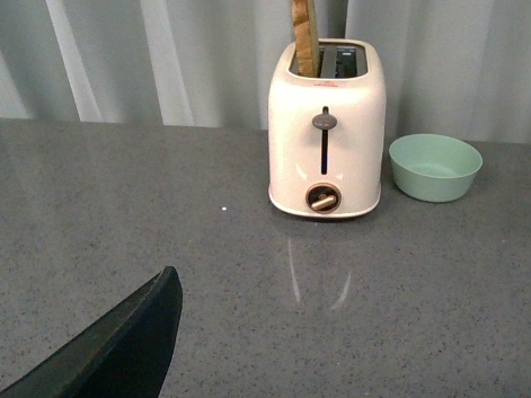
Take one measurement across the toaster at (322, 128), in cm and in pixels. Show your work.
True span ≈ 12.3 cm
Edges: (268, 128), (383, 128)
Apparent span = 383 - 268 = 115 px
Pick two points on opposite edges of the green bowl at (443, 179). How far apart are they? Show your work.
True span ≈ 11.2 cm
Edges: (392, 167), (480, 167)
Apparent span = 480 - 392 = 88 px
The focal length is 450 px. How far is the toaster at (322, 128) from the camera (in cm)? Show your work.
Depth = focal length × true span / apparent span = 450 × 12.3 / 115 = 48.1 cm
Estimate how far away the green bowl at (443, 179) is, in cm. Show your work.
Depth = focal length × true span / apparent span = 450 × 11.2 / 88 = 57.3 cm
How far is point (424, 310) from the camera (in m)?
0.420
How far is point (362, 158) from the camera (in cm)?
48.2
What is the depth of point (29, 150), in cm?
69.9
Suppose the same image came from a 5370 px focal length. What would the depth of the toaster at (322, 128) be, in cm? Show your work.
Depth = focal length × true span / apparent span = 5370 × 12.3 / 115 = 574.4 cm
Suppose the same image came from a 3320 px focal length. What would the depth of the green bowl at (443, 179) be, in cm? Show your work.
Depth = focal length × true span / apparent span = 3320 × 11.2 / 88 = 422.5 cm
